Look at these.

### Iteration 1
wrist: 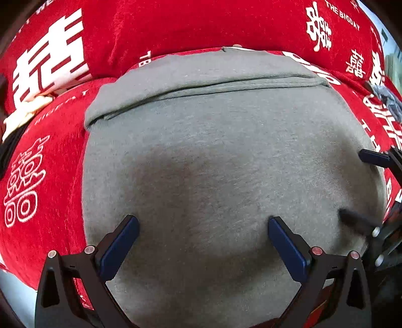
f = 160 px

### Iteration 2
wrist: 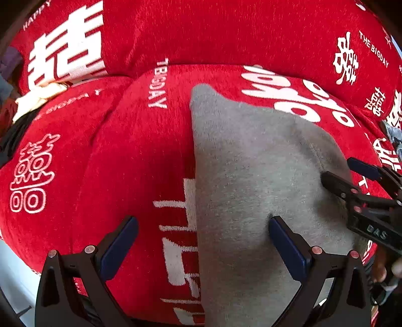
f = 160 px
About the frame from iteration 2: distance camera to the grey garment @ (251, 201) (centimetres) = 11.5
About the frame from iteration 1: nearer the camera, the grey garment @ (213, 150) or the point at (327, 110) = grey garment @ (213, 150)
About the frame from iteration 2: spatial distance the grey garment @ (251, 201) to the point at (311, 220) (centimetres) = 6.6
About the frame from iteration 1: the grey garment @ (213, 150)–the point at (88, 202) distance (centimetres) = 12.7
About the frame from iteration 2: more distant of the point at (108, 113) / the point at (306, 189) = point at (108, 113)
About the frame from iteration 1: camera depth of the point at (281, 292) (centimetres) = 8.3
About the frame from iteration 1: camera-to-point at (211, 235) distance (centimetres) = 10.5
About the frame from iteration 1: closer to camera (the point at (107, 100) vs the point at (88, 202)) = point at (88, 202)
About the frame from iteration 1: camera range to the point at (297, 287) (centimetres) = 8.2
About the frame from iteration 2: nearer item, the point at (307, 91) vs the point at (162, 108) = point at (162, 108)
